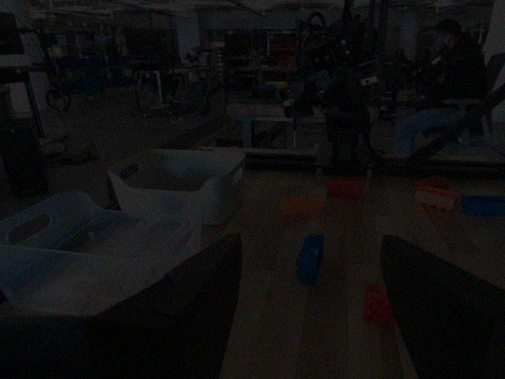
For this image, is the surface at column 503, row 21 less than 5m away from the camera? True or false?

True.

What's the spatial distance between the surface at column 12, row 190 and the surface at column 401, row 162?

About 3.119m.

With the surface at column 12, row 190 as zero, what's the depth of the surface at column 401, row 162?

About -2.191m.

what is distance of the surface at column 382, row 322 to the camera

About 0.314m.

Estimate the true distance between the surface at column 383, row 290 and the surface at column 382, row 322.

About 0.031m.

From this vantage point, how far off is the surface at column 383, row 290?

About 0.313m.

